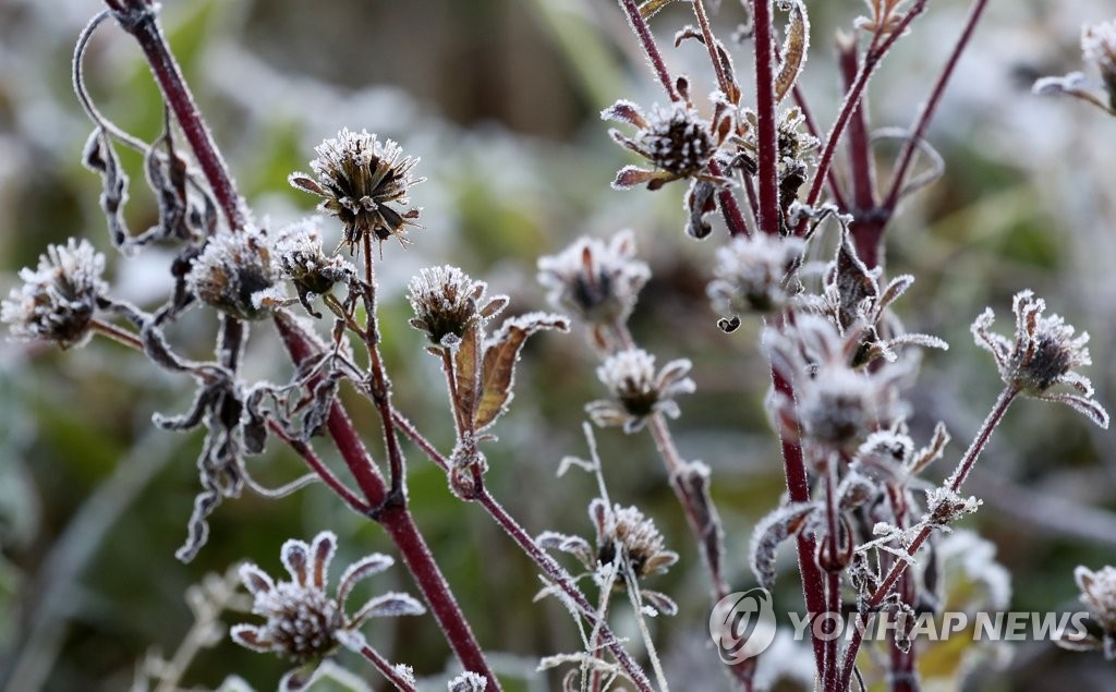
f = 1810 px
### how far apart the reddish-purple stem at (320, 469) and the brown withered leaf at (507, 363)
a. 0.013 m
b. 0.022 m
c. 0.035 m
c

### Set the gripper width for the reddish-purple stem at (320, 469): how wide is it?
0.002 m

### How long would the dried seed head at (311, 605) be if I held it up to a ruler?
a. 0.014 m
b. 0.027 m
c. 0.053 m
b

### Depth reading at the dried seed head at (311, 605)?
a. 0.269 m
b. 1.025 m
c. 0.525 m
a

